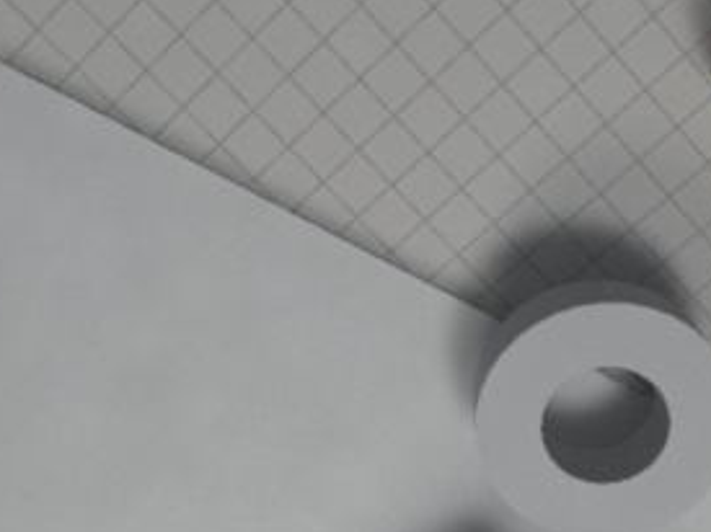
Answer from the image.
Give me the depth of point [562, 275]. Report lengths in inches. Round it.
10
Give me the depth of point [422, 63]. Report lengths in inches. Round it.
9
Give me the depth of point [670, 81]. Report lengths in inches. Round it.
9
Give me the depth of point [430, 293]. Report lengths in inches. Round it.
10
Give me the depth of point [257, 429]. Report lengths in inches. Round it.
10
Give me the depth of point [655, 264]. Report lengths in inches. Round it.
10
